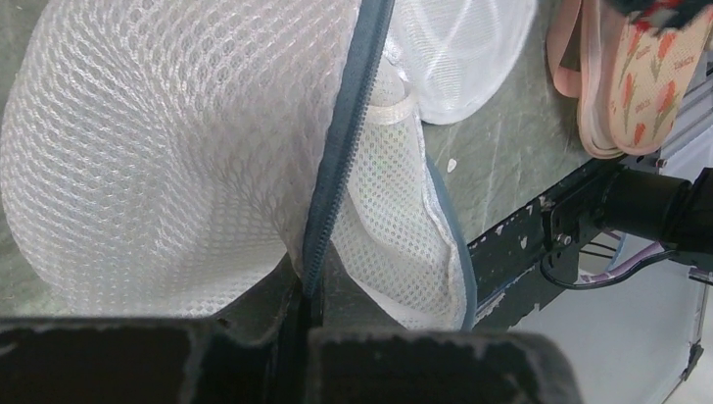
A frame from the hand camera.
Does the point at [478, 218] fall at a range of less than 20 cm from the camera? no
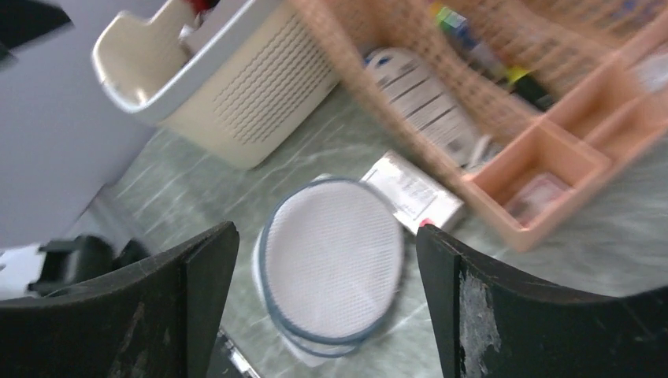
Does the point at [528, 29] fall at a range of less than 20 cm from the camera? no
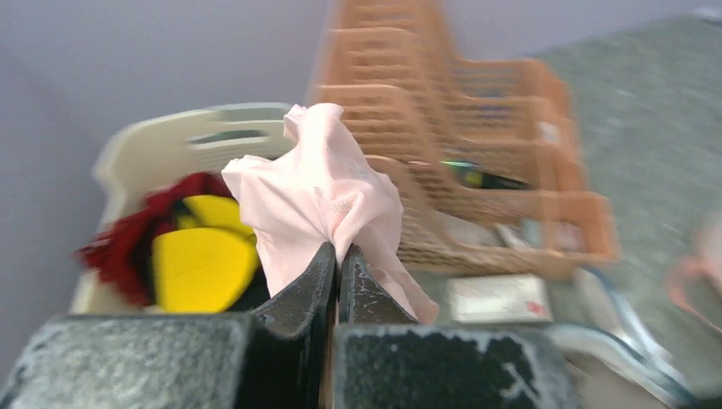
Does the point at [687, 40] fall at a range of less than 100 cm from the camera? yes
